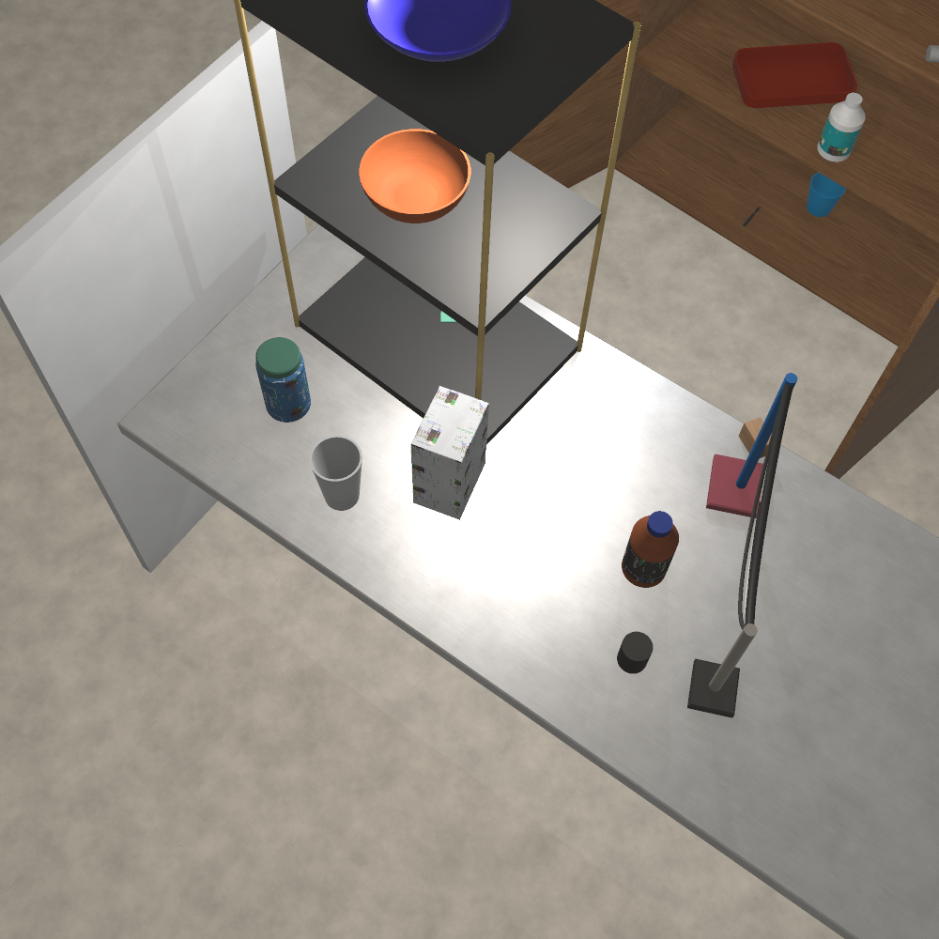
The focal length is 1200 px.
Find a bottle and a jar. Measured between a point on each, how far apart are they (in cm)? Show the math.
Bottle: pixel (650, 549), depth: about 147.1 cm
Jar: pixel (283, 379), depth: about 156.9 cm
Offset in the image plane: about 51.4 cm
Depth offset = 156.9 - 147.1 = 9.8 cm
Straight-line distance = sqrt(offset in the image plane^2 + depth offset^2) = sqrt(51.4^2 + 9.8^2) = 52.3 cm
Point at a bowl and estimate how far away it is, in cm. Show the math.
Pixel: (438, 25)
Edges: (375, 30), (501, 30)
Size in the image = 501 - 375 = 126 px
True size: about 12.4 cm
Distance from the camera = focal length * true size / size in the image = 1200 * 12.4 / 126 = 118.1 cm
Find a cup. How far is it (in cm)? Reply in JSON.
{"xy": [337, 465], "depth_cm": 158.9}
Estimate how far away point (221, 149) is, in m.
1.732
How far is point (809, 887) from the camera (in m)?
1.385
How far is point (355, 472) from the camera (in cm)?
151.3
